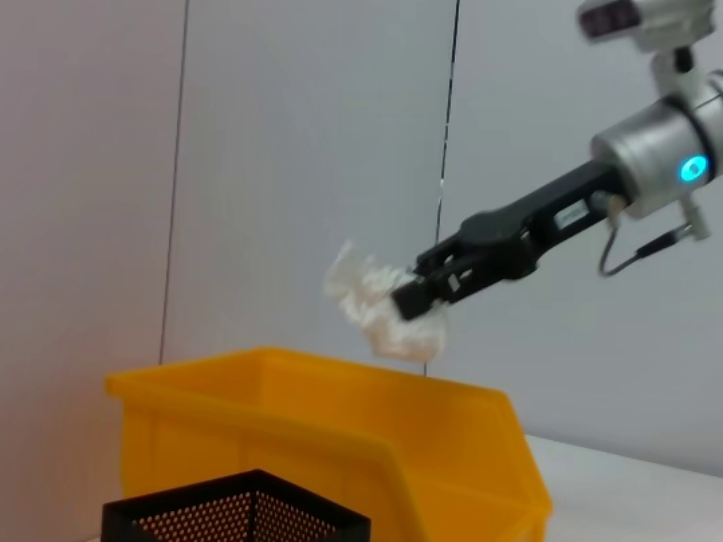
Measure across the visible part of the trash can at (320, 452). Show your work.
Physical size ≈ 24.6 cm
Edge pixels: (123, 413), (548, 497)
Size in pixels = √((548 - 123)² + (497 - 413)²) = 433 px
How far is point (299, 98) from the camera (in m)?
0.67
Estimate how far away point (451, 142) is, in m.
0.91
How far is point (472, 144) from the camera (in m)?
0.90
